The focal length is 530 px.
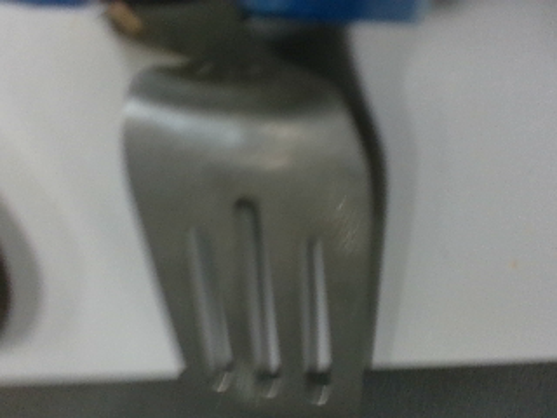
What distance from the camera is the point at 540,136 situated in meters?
0.080

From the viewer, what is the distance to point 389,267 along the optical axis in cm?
10.1

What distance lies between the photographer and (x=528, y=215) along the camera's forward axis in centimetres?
8.8

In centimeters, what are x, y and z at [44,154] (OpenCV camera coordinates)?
(-4.6, -1.0, 10.2)

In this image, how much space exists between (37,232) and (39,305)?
0.085ft

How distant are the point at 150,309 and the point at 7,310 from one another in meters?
0.041

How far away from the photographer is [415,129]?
0.083 meters

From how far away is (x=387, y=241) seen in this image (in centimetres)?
9.8

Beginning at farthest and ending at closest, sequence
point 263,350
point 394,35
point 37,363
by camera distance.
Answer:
1. point 37,363
2. point 263,350
3. point 394,35

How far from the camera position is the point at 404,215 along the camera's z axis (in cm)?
9.3

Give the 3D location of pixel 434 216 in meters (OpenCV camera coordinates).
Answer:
(0.026, 0.002, 0.092)

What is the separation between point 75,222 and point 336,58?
0.218 feet

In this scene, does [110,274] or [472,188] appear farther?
[110,274]

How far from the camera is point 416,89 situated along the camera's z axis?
80 millimetres

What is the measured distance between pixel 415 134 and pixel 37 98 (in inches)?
2.58

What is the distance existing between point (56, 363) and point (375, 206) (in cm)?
10.7

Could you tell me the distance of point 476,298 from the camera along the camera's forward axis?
10.1cm

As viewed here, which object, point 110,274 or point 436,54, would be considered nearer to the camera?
point 436,54

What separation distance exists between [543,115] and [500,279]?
3.3 centimetres

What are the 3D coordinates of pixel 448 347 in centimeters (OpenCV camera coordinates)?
(3.3, 2.9, 11.1)

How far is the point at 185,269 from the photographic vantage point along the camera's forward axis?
8.8 cm

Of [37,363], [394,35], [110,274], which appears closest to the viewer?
[394,35]

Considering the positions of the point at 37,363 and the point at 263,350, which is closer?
the point at 263,350
